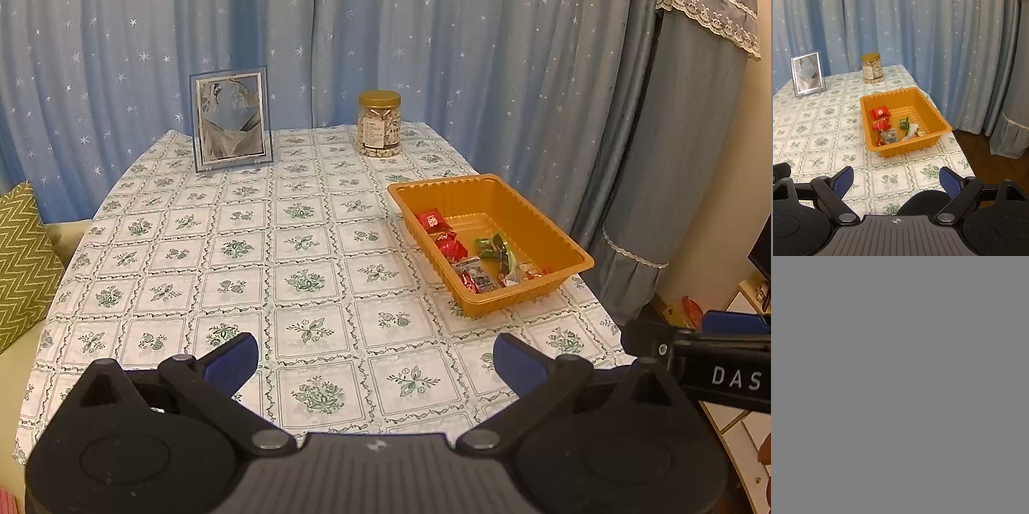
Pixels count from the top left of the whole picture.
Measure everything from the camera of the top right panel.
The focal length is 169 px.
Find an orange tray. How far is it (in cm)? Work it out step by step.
Pixel: (938, 117)
Opposite edges: (863, 129), (940, 114)
Size in pixels = √((940 - 863)² + (129 - 114)²) = 78 px
Actual size ≈ 21.7 cm
Distance from the camera = focal length · actual size / size in pixels = 169 · 21.7 / 78 = 47.0 cm
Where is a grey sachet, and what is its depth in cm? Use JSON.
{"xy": [889, 136], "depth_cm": 47.3}
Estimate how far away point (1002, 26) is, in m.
0.894
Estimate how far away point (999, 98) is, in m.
1.232
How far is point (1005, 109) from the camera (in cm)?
118.3
